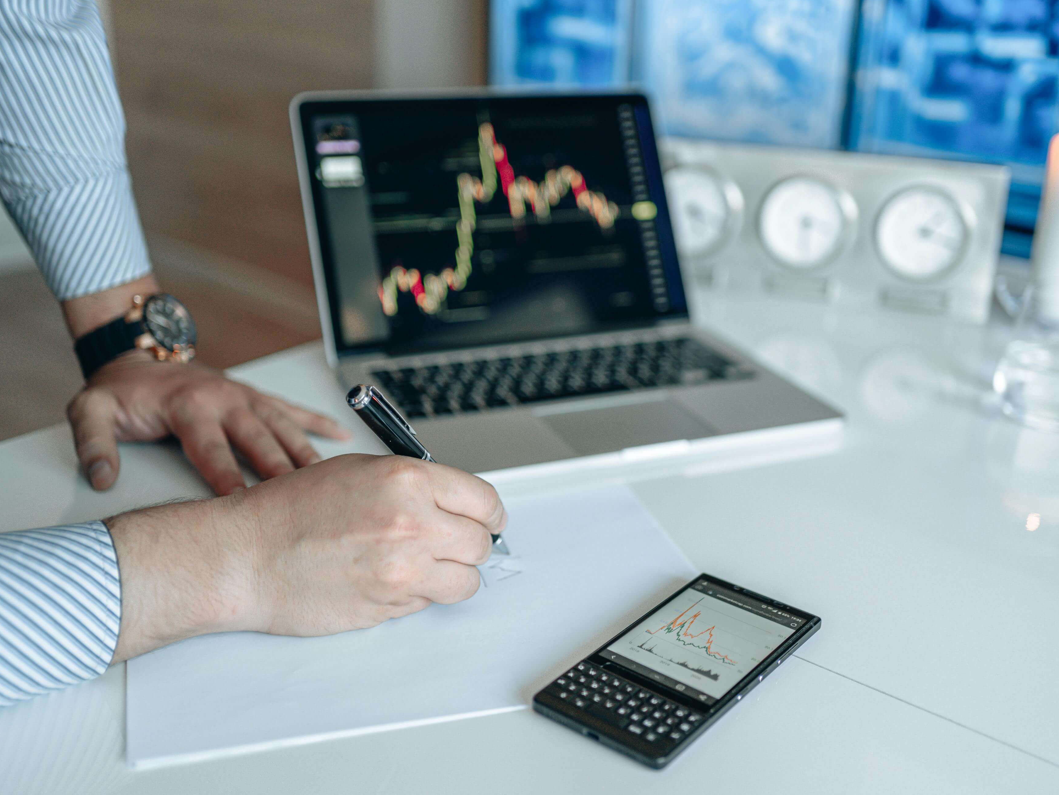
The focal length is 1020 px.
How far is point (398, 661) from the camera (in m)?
0.61
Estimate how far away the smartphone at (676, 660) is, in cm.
59.5
